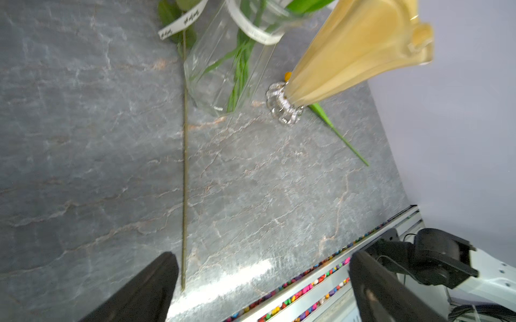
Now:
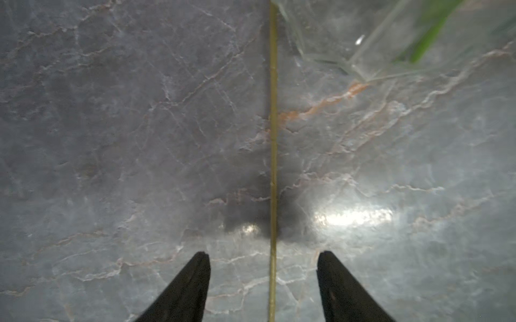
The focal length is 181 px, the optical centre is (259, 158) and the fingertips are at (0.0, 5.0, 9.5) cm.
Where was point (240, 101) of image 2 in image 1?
[170, 117]
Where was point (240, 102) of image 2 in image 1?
[170, 118]
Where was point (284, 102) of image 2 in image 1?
[190, 121]
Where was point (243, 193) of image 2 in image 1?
[169, 158]
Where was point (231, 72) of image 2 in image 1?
[166, 107]
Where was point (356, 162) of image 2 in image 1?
[220, 147]
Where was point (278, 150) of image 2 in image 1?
[188, 139]
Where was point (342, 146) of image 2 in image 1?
[214, 140]
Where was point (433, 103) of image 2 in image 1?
[242, 130]
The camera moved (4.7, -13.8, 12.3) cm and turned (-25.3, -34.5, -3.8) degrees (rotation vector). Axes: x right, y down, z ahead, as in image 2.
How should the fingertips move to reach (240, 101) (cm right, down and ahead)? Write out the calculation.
Match in image 1: (170, 117)
Lens distortion: small
Without the rotation = (170, 117) rotated by (25.3, 34.5, 3.8) degrees = (287, 22)
Shift in y = 22 - 101 = -79 px
Pixels from centre = 22 - 158 = -136 px
Depth = (focal length · move down - pixels from centre · move ahead) / shift = (181 · (-13.8) - (-136) · 12.3) / (-79) = (-2497.8 - (-1672.8)) / (-79) = -825 / (-79) = 10.4 cm
Right of the camera ≈ -1.1 cm
Down from the camera ≈ -3.1 cm
From the fingertips = (right, down, depth) - fingertips = (-1.1, -3.1, 10.4) - (0.0, 5.0, 9.5) = (-1.1, -8.1, 0.9) cm
Between the fingers? no
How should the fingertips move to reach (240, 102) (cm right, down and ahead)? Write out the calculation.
Match in image 1: (170, 118)
Lens distortion: small
Without the rotation = (170, 118) rotated by (25.3, 34.5, 3.8) degrees = (287, 23)
Shift in y = 23 - 102 = -79 px
Pixels from centre = 23 - 158 = -135 px
Depth = (focal length · move down - pixels from centre · move ahead) / shift = (181 · (-13.8) - (-135) · 12.3) / (-79) = (-2497.8 - (-1660.5)) / (-79) = -837.3 / (-79) = 10.6 cm
Right of the camera ≈ -1.1 cm
Down from the camera ≈ -3.1 cm
From the fingertips = (right, down, depth) - fingertips = (-1.1, -3.1, 10.6) - (0.0, 5.0, 9.5) = (-1.1, -8.1, 1.1) cm
Between the fingers? no
